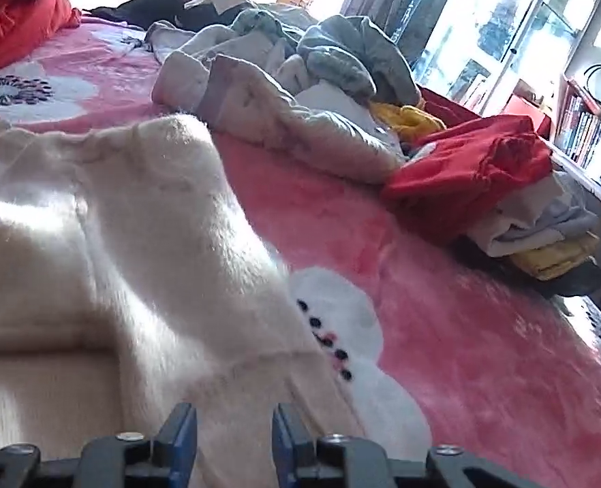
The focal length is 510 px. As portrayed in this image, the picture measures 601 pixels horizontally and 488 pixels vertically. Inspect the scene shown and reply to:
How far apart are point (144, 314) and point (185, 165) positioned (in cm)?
15.2

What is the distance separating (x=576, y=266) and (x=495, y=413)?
0.317m

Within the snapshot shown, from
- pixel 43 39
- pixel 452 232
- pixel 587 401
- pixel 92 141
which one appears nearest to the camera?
pixel 92 141

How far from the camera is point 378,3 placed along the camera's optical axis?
2209 millimetres

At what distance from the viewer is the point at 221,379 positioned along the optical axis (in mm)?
226

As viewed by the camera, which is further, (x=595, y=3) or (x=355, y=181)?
(x=595, y=3)

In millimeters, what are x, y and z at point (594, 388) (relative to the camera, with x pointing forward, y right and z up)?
(468, 324, -144)

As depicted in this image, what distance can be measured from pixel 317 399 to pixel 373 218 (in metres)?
0.301

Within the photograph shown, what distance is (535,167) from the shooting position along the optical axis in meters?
0.484

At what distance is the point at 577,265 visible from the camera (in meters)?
0.569

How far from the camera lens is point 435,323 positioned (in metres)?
0.411

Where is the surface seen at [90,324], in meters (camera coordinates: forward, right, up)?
(0.215, -0.095, -0.036)

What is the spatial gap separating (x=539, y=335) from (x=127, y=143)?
0.449 m

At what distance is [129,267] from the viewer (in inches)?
10.19

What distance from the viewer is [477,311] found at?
0.469 meters

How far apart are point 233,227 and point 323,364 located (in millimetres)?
109

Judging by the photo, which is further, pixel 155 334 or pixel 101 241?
pixel 101 241

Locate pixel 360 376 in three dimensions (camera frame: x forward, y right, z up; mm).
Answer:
(313, 39, -83)

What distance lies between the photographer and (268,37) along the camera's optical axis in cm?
71.5

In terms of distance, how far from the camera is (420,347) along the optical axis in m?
0.373

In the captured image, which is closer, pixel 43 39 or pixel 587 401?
pixel 587 401

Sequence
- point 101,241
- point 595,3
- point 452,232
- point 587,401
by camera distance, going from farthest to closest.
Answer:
point 595,3 > point 452,232 > point 587,401 > point 101,241

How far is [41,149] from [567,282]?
579 mm
